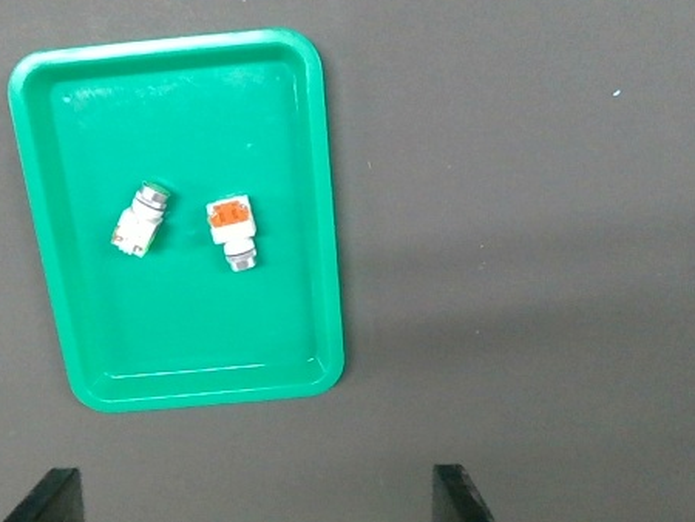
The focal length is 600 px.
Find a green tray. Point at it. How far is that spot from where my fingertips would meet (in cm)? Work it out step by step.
Where the fingertips would meet: pixel (260, 506), depth ≈ 16.4 cm
Green tray: pixel (187, 328), depth ≈ 58.5 cm
Ahead = object depth − fingertip depth = 58.5 − 16.4 = 42.1 cm
Right of the fingertips ≈ -9.7 cm
Down from the fingertips ≈ -1.5 cm
Straight-line distance = √(ahead² + right² + down²) = √(42.1² + (-9.7)² + (-1.5)²) = 43.2 cm
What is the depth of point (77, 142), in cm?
53.5
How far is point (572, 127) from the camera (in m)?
0.537
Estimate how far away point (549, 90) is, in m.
0.527
